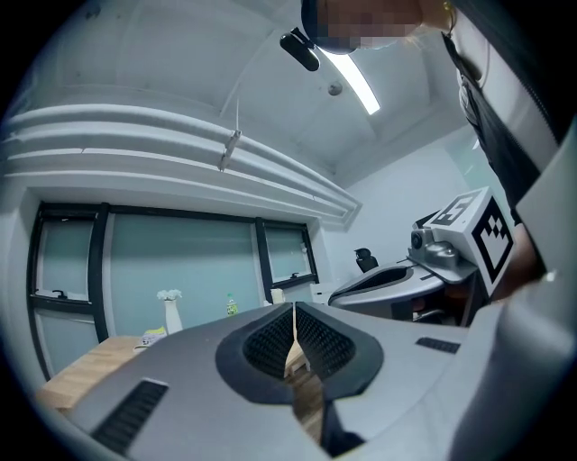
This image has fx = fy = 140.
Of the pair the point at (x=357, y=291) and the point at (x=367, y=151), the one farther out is the point at (x=367, y=151).
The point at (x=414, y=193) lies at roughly 173 cm from the camera.
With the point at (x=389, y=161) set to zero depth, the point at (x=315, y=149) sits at 48 cm.
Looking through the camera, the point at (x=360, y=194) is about 251 cm away.
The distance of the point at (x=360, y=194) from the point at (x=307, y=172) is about 168 cm.
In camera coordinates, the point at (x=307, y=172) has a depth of 137 cm.
